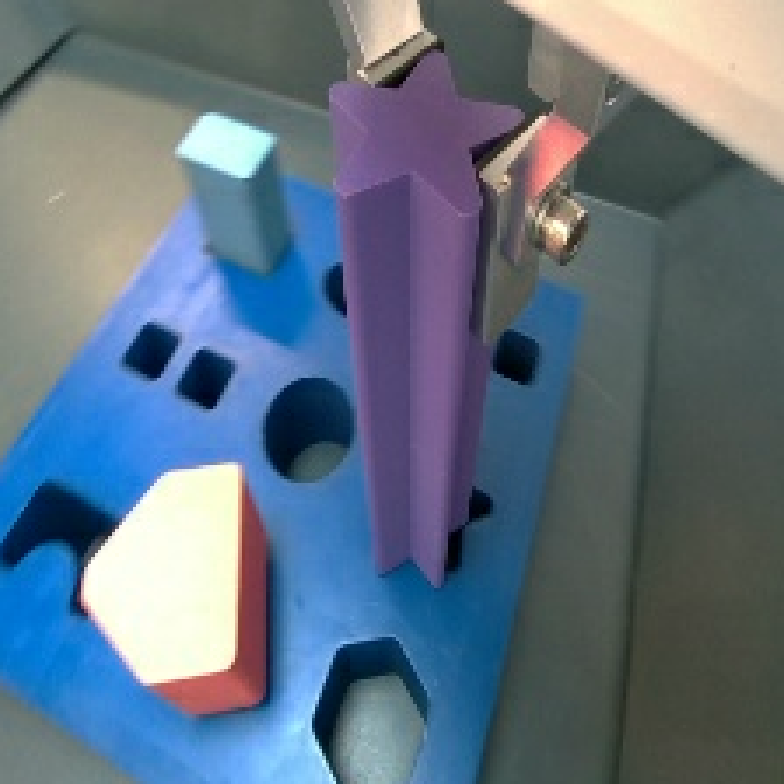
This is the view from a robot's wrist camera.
### Which border of the frame, right or left, lies nearest the red-orange block at (176,589)?
left

### Which way does the red-orange block at (176,589) travel if it's shoved inward, toward the photo's middle, left or right?
right

### If pixel rows were numbered from the bottom of the photo upward, which of the light-blue cube at (229,162) or the red-orange block at (176,589) would sit on a higher-numbered row?
the light-blue cube

